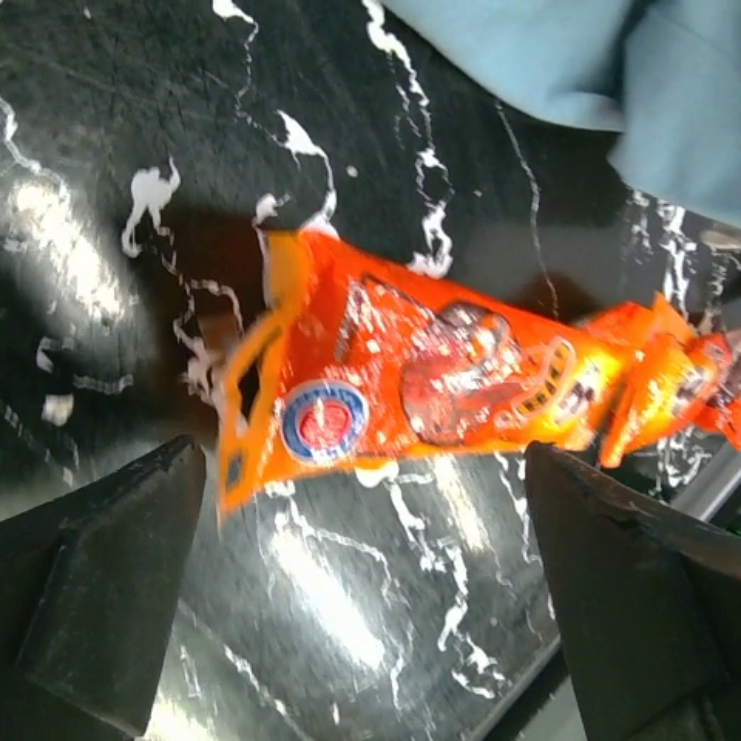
Under 9.5 centimetres from my fingertips to the blue-grey cloth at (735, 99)?
a: No
b: Yes
a

